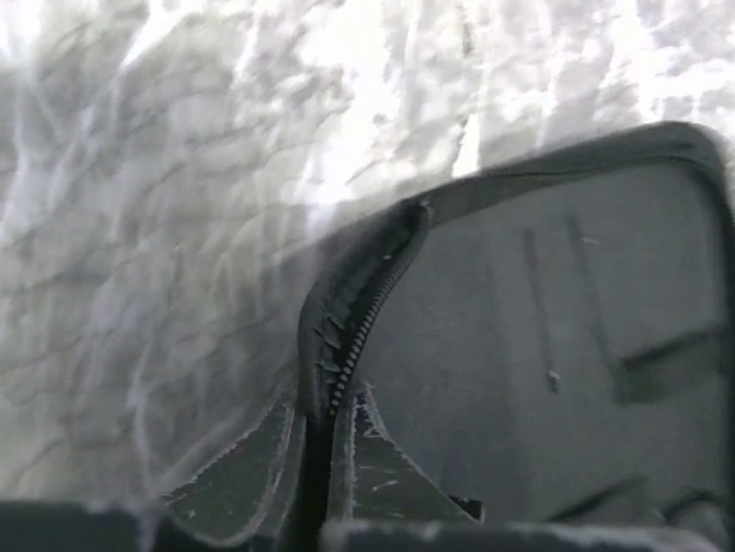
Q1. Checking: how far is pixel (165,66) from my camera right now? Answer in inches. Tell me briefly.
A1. In camera coordinates, pixel (165,66) has a depth of 5.7 in.

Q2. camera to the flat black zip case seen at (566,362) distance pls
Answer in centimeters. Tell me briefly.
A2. From the lens, the flat black zip case seen at (566,362) is about 24.1 cm away.

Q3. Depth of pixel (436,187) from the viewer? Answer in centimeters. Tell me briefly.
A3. Seen from the camera, pixel (436,187) lies at a depth of 19.2 cm.

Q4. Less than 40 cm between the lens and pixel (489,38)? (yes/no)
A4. yes

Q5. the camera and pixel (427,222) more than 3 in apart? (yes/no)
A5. yes

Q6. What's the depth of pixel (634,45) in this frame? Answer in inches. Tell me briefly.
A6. The depth of pixel (634,45) is 9.3 in.

